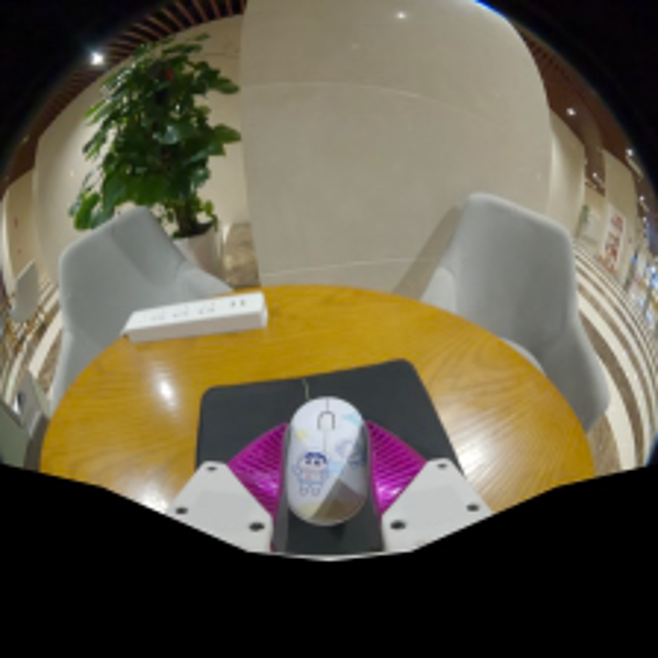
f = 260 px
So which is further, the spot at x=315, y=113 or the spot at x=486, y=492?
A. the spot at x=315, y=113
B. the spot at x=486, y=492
A

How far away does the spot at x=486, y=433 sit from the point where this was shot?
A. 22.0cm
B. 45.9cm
A

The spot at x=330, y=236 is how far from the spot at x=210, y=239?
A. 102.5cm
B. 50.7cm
A

